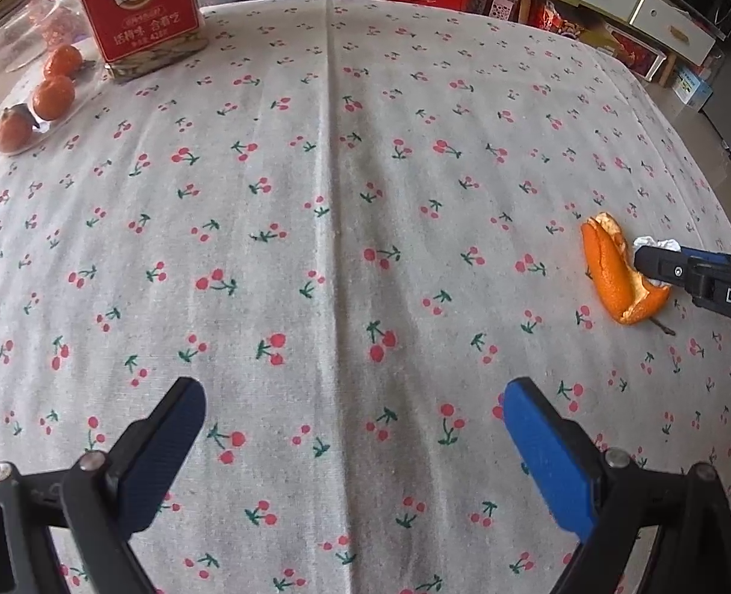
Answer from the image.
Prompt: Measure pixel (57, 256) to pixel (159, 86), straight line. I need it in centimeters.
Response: They're about 14.5 cm apart.

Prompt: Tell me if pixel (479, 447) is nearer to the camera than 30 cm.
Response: yep

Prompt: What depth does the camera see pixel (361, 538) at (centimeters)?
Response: 12.1 cm.

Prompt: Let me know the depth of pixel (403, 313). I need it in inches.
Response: I'd say 6.4 in.

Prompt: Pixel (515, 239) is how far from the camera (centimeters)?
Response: Estimated at 18.7 cm.

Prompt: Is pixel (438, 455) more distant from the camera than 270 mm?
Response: nope

